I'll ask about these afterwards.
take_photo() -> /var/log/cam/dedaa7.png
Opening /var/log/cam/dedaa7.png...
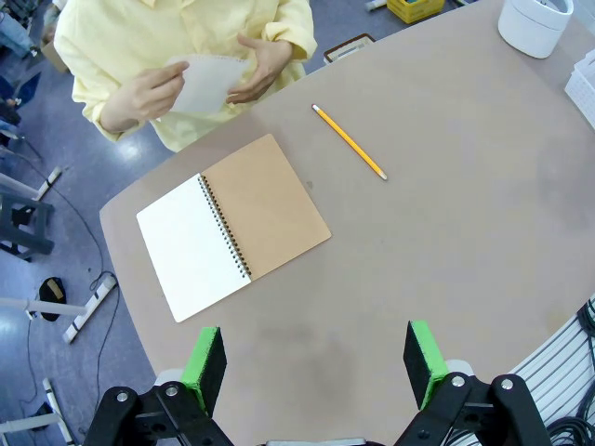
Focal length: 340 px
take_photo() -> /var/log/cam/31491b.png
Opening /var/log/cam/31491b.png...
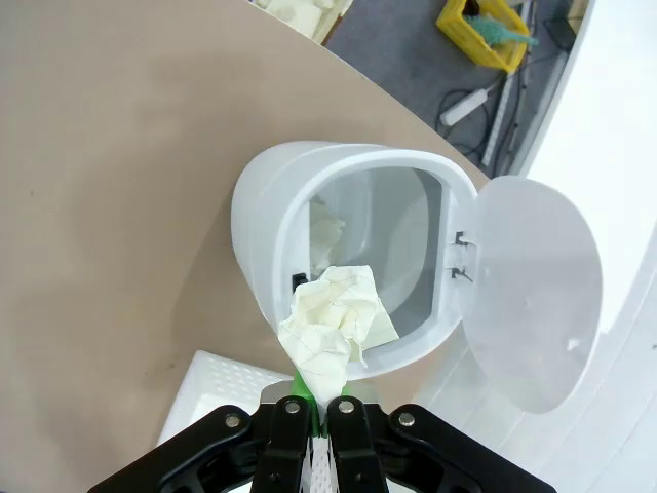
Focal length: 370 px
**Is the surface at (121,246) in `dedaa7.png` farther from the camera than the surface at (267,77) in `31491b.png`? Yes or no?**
Yes.

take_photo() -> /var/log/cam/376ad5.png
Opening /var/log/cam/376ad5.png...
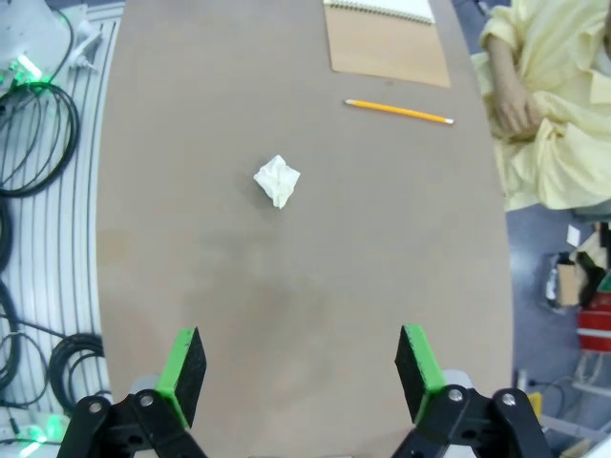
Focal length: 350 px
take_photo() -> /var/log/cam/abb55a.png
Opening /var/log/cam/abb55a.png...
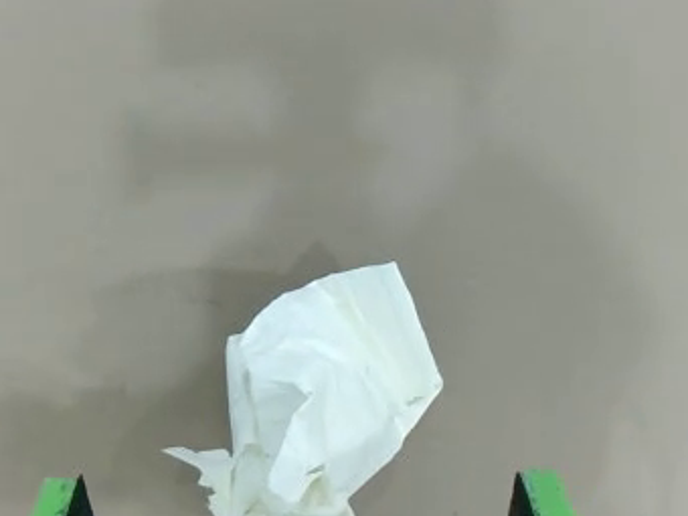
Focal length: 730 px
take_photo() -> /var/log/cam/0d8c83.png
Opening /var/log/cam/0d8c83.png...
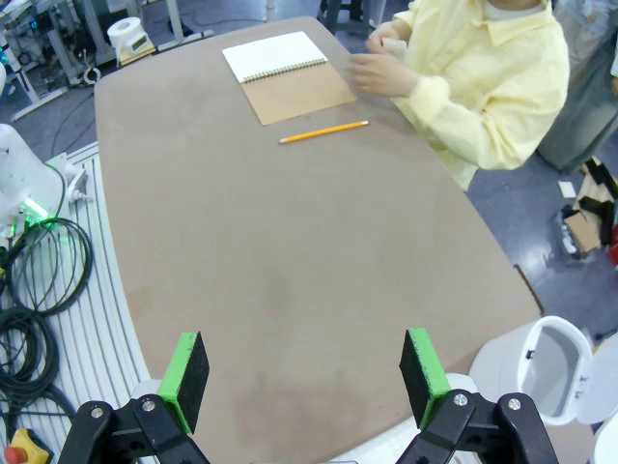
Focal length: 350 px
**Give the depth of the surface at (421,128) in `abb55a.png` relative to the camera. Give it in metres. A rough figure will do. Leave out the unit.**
0.17

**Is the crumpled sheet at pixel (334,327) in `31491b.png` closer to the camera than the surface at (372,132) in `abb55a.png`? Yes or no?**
Yes.

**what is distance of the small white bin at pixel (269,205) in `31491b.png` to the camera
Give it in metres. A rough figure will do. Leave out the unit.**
0.18

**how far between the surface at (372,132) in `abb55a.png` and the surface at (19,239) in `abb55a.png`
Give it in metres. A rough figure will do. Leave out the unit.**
0.09

